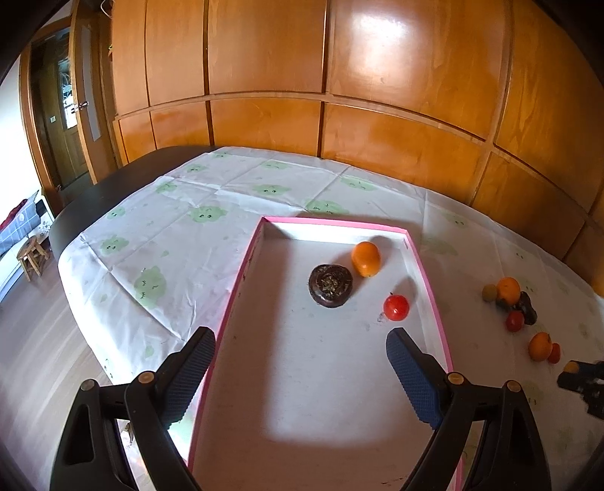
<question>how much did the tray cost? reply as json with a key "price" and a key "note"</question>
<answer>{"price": null, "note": "can't tell the price from a photo"}</answer>
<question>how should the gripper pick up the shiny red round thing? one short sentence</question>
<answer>close the fingers gently around its sides so it doesn't get squashed or roll away.</answer>
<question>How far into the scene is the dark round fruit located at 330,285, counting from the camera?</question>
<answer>8.3 inches</answer>
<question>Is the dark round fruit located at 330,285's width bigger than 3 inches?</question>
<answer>no</answer>
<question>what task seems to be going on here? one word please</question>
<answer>sorting</answer>
